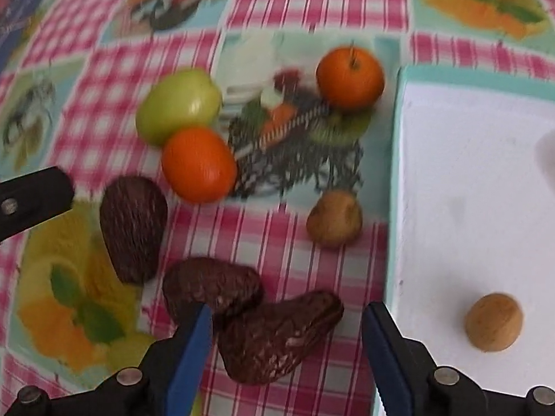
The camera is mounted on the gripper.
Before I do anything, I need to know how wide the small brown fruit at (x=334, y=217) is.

2.5 cm

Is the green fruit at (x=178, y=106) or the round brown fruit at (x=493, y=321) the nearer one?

the round brown fruit

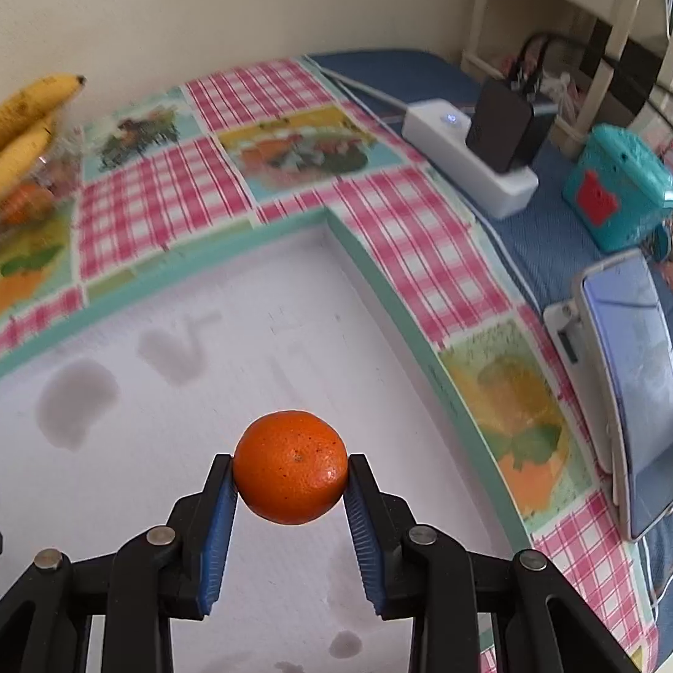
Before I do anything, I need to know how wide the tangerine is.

3.4 cm

